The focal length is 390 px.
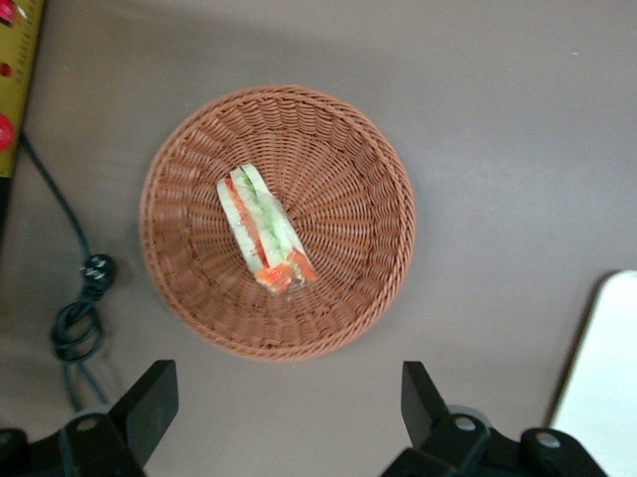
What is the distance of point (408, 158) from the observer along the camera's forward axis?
1.479ft

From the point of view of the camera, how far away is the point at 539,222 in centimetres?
45.6

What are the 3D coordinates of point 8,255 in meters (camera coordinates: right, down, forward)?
(-0.384, 0.015, 0.471)

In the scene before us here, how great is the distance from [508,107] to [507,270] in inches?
7.52

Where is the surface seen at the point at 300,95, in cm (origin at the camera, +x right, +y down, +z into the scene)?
(-2.1, -15.0, 39.0)

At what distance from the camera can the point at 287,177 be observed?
0.440 m

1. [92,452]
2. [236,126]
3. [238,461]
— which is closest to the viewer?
[92,452]

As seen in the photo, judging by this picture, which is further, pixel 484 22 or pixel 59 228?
pixel 59 228

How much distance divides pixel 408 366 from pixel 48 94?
0.517 meters

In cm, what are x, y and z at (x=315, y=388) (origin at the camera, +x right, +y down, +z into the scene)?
(-0.8, 18.2, 48.4)

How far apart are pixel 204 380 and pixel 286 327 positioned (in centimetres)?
13.5

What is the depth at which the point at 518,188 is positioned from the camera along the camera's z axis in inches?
17.81

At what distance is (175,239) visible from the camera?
43.9 centimetres

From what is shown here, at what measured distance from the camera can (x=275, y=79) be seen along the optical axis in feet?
1.455

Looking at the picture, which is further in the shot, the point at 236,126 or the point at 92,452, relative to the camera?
the point at 236,126

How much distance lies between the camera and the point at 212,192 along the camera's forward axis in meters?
0.446

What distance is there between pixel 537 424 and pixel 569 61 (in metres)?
0.440

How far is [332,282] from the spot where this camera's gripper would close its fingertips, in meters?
0.293

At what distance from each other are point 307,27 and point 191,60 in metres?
0.138

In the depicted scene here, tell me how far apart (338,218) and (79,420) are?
0.361 meters

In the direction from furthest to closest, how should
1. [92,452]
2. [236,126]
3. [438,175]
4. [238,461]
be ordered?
[238,461] → [438,175] → [236,126] → [92,452]

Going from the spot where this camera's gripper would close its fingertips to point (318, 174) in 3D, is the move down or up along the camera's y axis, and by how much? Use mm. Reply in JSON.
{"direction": "up", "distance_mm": 132}

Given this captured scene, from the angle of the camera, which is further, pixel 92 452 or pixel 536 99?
pixel 536 99

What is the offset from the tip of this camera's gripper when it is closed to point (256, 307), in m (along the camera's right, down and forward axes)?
(-0.065, 0.024, 0.297)

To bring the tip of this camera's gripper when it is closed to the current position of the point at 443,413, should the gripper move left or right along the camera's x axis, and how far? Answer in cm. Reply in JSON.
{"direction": "right", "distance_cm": 4.8}

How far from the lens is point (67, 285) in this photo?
47.4 cm

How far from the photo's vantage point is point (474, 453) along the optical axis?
93 mm
